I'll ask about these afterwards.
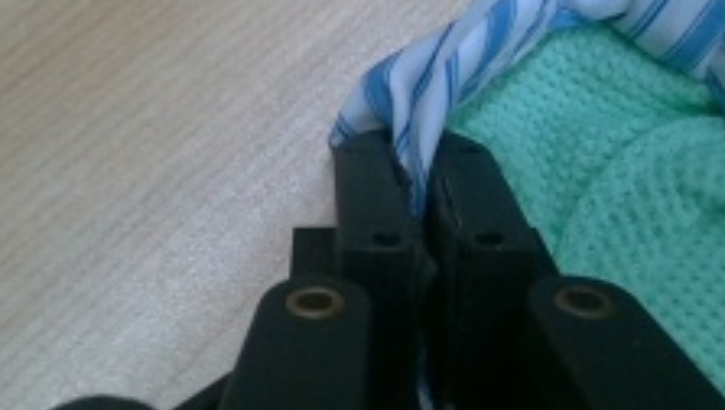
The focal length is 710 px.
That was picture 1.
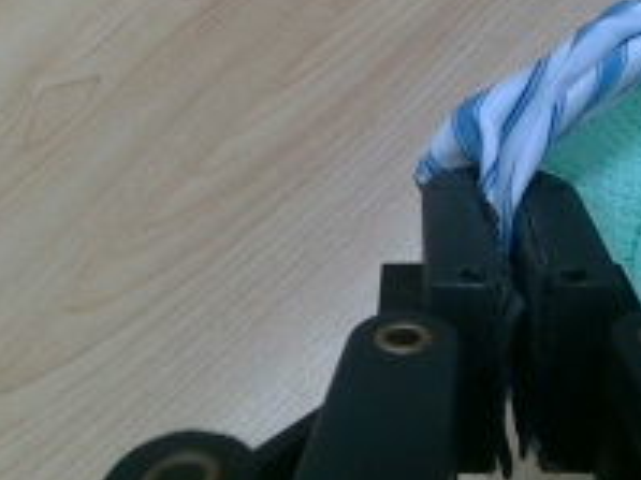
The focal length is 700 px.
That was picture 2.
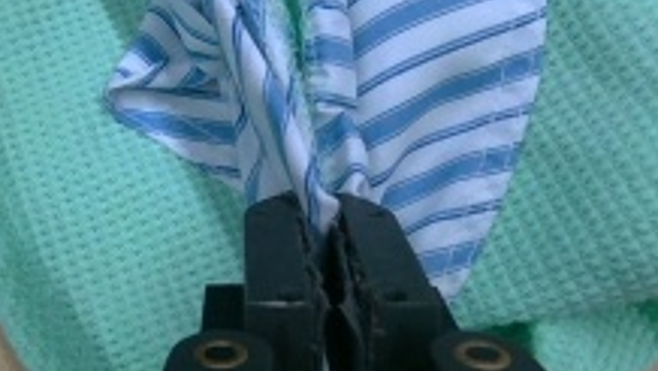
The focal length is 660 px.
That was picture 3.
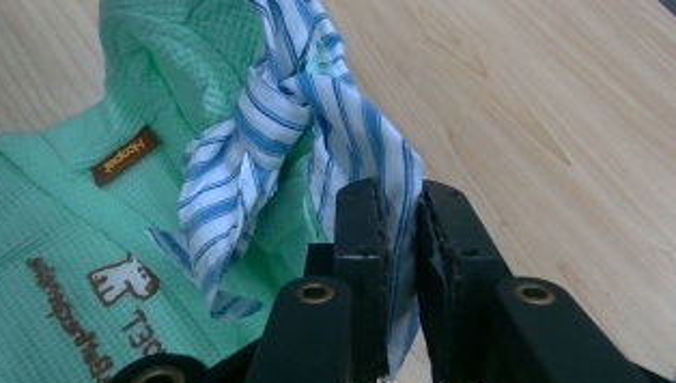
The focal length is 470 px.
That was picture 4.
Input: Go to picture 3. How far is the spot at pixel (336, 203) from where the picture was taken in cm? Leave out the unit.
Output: 9.3
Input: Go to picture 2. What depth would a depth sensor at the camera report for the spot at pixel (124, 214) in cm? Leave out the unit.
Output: 21.8
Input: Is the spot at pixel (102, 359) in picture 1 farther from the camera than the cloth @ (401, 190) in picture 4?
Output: yep
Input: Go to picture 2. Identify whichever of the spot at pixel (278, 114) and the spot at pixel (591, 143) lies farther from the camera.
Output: spot at pixel (278, 114)
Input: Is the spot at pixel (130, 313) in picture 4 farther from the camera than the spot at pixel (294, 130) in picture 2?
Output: nope
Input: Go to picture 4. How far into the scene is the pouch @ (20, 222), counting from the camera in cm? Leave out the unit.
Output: 19.1
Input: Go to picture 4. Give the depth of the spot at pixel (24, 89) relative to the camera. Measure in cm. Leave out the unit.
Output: 21.8
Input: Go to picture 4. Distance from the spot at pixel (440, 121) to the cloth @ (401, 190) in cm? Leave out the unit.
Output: 17.8
